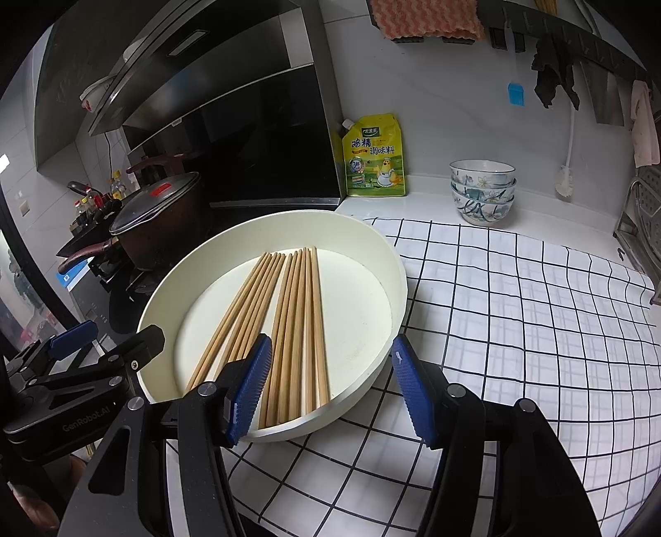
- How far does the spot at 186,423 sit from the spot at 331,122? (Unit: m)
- That's roughly 0.510 m.
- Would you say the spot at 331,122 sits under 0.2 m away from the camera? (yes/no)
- no
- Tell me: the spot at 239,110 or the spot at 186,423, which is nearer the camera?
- The spot at 186,423 is closer.
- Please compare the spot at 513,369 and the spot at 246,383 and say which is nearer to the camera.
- It looks like the spot at 246,383 is nearer.
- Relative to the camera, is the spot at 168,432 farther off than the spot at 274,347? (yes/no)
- no
